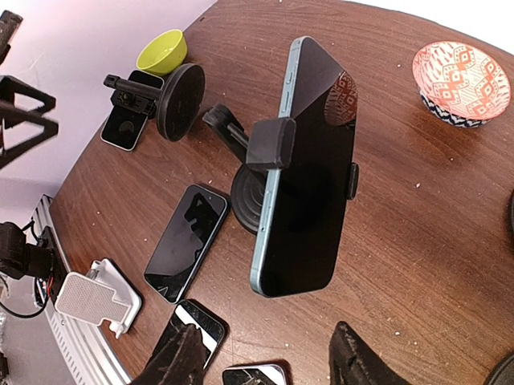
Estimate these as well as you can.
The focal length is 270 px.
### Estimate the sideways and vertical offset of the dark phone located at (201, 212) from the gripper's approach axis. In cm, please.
7.6 to the left; 7.1 down

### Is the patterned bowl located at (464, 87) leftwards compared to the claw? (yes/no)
No

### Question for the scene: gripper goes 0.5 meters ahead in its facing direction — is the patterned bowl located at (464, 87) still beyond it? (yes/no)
No

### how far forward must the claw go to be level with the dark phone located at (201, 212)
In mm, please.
230

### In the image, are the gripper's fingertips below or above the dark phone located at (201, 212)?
Below

